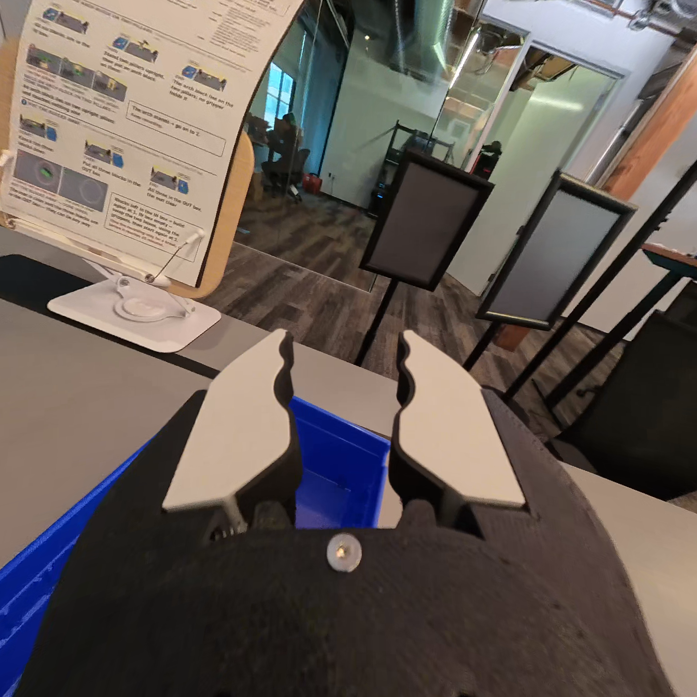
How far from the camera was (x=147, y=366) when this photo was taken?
44.5 centimetres

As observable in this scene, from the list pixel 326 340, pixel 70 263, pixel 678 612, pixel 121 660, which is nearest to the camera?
pixel 121 660

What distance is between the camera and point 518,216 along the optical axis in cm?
352.9

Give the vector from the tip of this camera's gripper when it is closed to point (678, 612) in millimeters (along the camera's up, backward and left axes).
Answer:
(-396, -286, -488)

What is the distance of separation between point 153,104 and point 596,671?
0.544 meters

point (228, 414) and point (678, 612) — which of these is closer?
point (228, 414)

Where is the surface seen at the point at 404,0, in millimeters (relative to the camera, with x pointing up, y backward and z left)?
(4793, -4032, -778)

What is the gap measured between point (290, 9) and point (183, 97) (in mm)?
185

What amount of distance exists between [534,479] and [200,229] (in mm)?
438

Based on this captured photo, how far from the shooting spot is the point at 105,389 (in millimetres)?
394

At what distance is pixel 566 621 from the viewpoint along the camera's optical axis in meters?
0.043

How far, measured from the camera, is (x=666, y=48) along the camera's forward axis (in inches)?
100.81

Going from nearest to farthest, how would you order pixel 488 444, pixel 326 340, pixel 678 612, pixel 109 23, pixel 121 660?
pixel 121 660 → pixel 488 444 → pixel 109 23 → pixel 678 612 → pixel 326 340

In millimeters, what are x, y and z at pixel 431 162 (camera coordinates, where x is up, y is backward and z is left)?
(439, -688, -194)

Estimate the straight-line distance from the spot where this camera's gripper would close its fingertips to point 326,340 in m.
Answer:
1.847

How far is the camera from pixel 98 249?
0.393m

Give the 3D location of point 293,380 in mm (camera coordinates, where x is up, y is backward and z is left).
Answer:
(-58, -521, 97)

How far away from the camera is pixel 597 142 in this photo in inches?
117.27

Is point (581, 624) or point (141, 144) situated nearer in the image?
point (581, 624)

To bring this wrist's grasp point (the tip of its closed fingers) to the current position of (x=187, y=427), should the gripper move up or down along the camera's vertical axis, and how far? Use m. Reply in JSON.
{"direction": "down", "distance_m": 0.028}

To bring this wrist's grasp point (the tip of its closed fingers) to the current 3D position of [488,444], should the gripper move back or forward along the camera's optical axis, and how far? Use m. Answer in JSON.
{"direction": "back", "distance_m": 0.071}

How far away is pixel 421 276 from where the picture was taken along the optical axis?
87.2 centimetres

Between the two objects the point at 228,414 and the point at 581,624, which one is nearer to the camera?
the point at 581,624

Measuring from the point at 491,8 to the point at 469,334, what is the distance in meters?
2.893

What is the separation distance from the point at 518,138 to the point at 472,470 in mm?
4629

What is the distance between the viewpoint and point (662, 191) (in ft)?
10.883

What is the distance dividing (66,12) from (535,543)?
654mm
